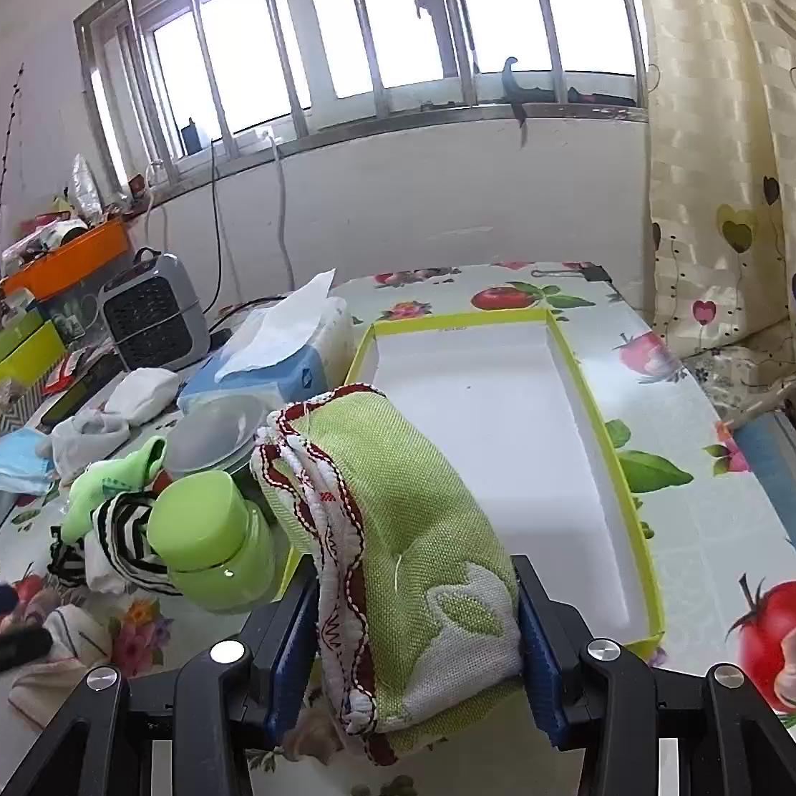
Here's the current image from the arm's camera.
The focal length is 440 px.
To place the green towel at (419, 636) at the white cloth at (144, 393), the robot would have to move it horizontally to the left in the image.
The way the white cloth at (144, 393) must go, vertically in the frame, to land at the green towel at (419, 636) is down.
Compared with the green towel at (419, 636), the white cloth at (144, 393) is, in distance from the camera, farther.
